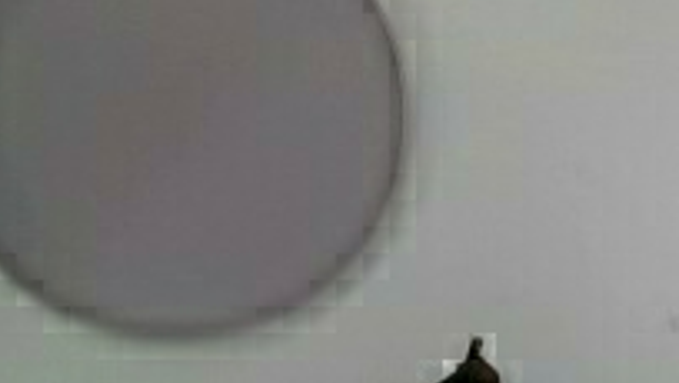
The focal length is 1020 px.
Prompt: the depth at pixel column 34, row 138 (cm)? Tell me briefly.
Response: Approximately 55.1 centimeters.

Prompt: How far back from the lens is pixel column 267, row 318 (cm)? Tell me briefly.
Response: Roughly 54.4 centimeters.

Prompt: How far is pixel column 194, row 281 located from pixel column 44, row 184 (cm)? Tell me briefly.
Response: My estimate is 9.1 centimeters.

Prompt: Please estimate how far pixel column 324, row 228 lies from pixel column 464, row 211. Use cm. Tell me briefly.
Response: My estimate is 7.4 centimeters.

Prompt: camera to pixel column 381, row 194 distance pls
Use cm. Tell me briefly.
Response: Maybe 54.0 centimeters.

